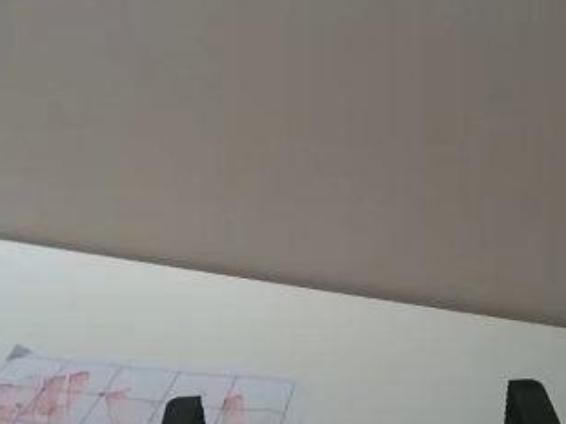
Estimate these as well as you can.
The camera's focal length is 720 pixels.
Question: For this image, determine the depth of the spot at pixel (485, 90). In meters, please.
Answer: 0.465 metres.

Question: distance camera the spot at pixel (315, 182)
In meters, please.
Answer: 0.535 metres.

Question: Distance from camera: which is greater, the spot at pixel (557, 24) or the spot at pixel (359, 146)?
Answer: The spot at pixel (359, 146).

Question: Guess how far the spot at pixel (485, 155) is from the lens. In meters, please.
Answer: 0.480 metres.

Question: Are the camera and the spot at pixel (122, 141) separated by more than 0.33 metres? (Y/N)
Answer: Y.

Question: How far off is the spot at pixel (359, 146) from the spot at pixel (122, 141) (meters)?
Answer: 0.197 metres.

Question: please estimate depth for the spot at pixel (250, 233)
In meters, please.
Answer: 0.572 metres.

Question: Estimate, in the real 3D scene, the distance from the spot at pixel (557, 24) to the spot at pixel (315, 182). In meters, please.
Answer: 0.201 metres.

